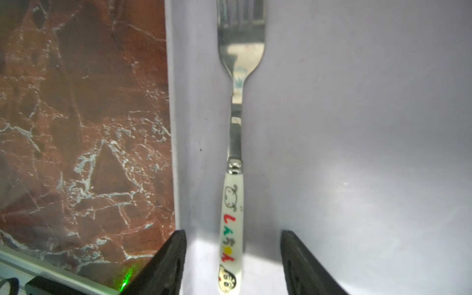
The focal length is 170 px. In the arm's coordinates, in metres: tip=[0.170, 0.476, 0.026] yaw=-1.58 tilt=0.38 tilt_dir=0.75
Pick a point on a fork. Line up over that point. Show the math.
Fork: at (234, 138)
Spot straight below the gripper: (233, 239)
Offset right in the picture ≈ -0.001 m
Offset up in the picture ≈ 0.054 m
Picture right, in the arm's axes = (cos(yaw), sin(yaw)) = (cos(-1.58), sin(-1.58)) = (-0.009, -1.000)
Picture up, in the arm's axes = (-sin(yaw), cos(yaw)) = (1.000, -0.009)
Move = offset right · picture right + offset up · picture up = -0.001 · (-0.009, -1.000) + 0.054 · (1.000, -0.009) = (0.054, 0.001) m
Goal = tip + move = (0.170, 0.476) + (0.054, 0.001) = (0.224, 0.477) m
Length of the move = √(0.054² + 0.001²) = 0.054 m
Lined up to begin with (within 0.02 m)? 0.054 ≥ 0.02, so no
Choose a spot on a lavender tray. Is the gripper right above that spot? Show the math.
Lavender tray: at (358, 128)
Spot straight below the gripper: (233, 239)
Offset right in the picture ≈ 0.057 m
Offset up in the picture ≈ 0.061 m
Picture right, in the arm's axes = (cos(yaw), sin(yaw)) = (cos(-1.58), sin(-1.58)) = (-0.009, -1.000)
Picture up, in the arm's axes = (-sin(yaw), cos(yaw)) = (1.000, -0.009)
Move = offset right · picture right + offset up · picture up = 0.057 · (-0.009, -1.000) + 0.061 · (1.000, -0.009) = (0.060, -0.058) m
Goal = tip + move = (0.170, 0.476) + (0.060, -0.058) = (0.230, 0.418) m
Length of the move = √(0.060² + (-0.058)²) = 0.083 m
Lined up (within 0.02 m)? 0.083 ≥ 0.02, so no
